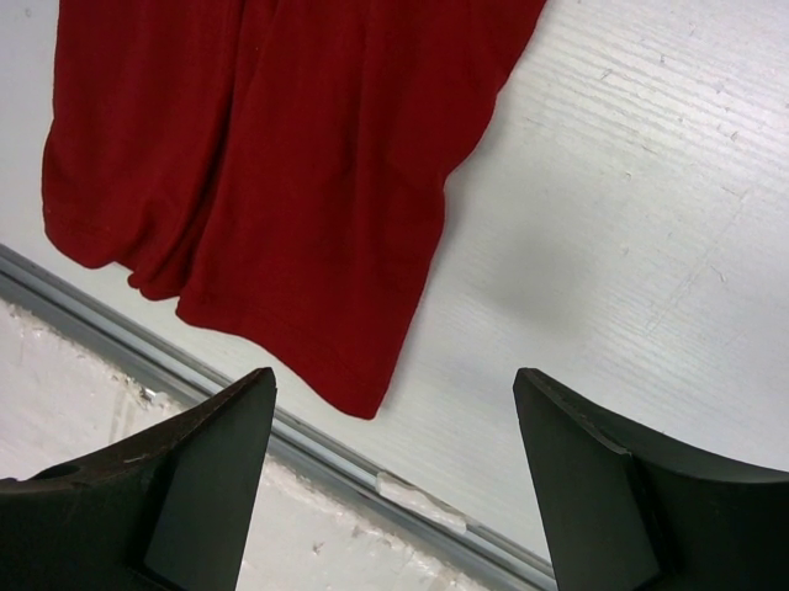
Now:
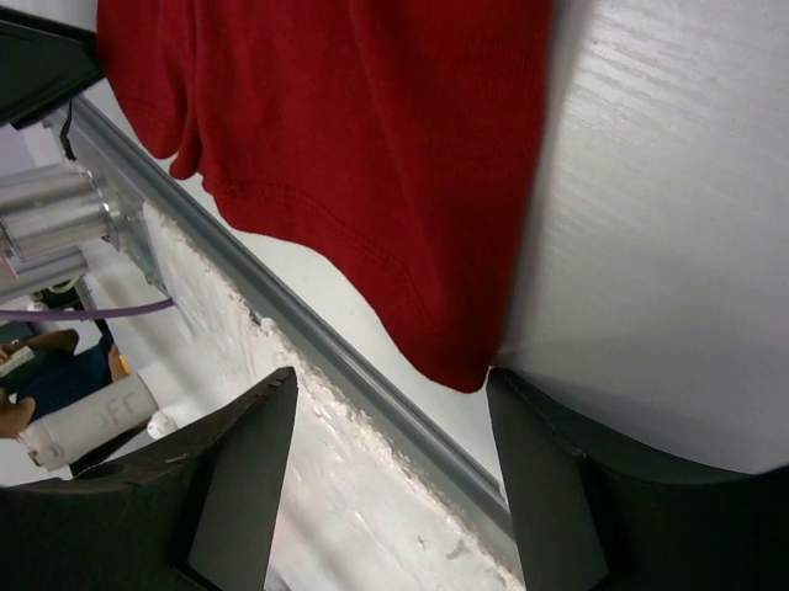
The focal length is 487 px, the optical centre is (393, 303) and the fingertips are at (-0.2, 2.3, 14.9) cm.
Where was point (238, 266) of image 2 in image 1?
[130, 347]
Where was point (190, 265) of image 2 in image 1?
[50, 354]
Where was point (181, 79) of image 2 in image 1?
[153, 215]
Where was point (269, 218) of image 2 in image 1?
[223, 319]
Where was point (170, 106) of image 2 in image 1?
[132, 233]
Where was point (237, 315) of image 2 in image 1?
[119, 395]
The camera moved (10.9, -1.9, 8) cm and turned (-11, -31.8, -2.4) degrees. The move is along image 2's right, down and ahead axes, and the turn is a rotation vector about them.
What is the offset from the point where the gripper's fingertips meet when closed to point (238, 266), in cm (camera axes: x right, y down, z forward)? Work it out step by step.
In image 1: (130, 347)
Lens distortion: small
Without the rotation = (130, 347) rotated by (11, 31.8, 2.4) degrees = (423, 247)
Disparity in x = 423 − 238 = 185 px
Pixels from centre = 423 − 393 = 30 px
Depth = (focal length × move right − pixels from centre × move ahead) / disparity = (487 × 10.9 − 30 × 8) / 185 = (5308.3 − 240) / 185 = 5068.3 / 185 = 27.4 cm
Right of the camera = (x − centre x) × depth / focal length = (238 − 393) × 27.4 / 487 = -8.7 cm
Down from the camera = (y − centre y) × depth / focal length = (266 − 303) × 27.4 / 487 = -2.1 cm
From the fingertips = (right, down, depth) − fingertips = (-8.7, -2.1, 27.4) − (-0.2, 2.3, 14.9) = (-8.5, -4.4, 12.5) cm
Would the fingertips close on that exact spot? no
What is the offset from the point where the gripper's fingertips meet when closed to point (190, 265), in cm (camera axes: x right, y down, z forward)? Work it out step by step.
In image 1: (50, 354)
Lens distortion: small
Without the rotation = (50, 354) rotated by (11, 31.8, 2.4) degrees = (365, 251)
Disparity in x = 365 − 190 = 175 px
Pixels from centre = 365 − 393 = -28 px
Depth = (focal length × move right − pixels from centre × move ahead) / disparity = (487 × 10.9 − (-28) × 8) / 175 = (5308.3 − (-224)) / 175 = 5532.3 / 175 = 31.6 cm
Right of the camera = (x − centre x) × depth / focal length = (190 − 393) × 31.6 / 487 = -13.2 cm
Down from the camera = (y − centre y) × depth / focal length = (265 − 303) × 31.6 / 487 = -2.5 cm
From the fingertips = (right, down, depth) − fingertips = (-13.2, -2.5, 31.6) − (-0.2, 2.3, 14.9) = (-13.0, -4.8, 16.7) cm
Would the fingertips close on that exact spot? no
